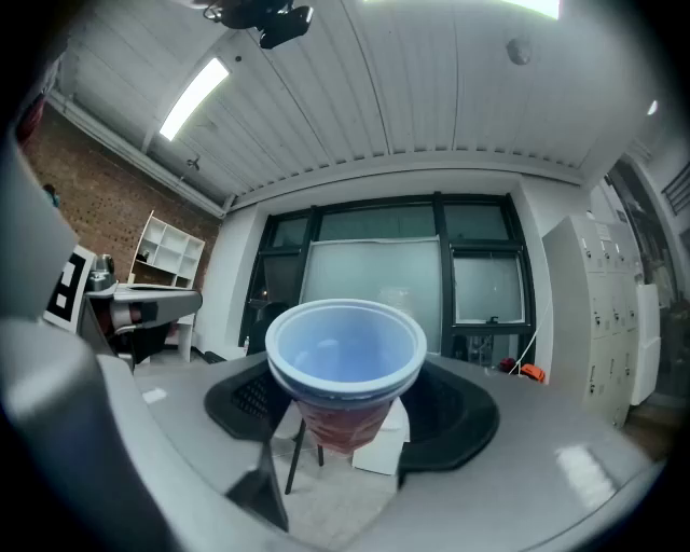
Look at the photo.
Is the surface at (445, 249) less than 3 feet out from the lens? no
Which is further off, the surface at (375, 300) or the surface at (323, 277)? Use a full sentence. Of the surface at (375, 300) and the surface at (323, 277), the one sitting further away is the surface at (323, 277).
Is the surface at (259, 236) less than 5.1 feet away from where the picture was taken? no
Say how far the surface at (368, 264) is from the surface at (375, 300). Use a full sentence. The surface at (368, 264) and the surface at (375, 300) sit about 1.3 feet from each other.
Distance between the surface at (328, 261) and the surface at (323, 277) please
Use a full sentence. The segment joining the surface at (328, 261) and the surface at (323, 277) has a length of 0.7 feet.
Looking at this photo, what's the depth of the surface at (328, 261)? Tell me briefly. The surface at (328, 261) sits 6.6 feet from the camera.
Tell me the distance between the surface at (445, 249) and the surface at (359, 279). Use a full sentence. A straight line from the surface at (445, 249) to the surface at (359, 279) would be 3.2 feet long.
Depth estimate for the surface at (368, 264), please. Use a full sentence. The camera's distance to the surface at (368, 264) comes out to 6.0 feet.
